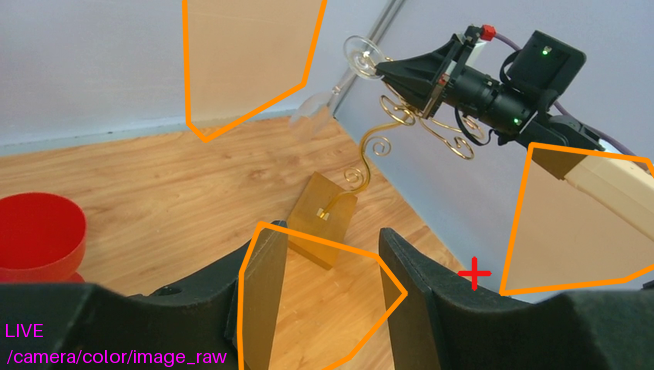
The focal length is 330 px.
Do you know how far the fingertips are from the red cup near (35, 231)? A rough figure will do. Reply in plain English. 357 millimeters, roughly.
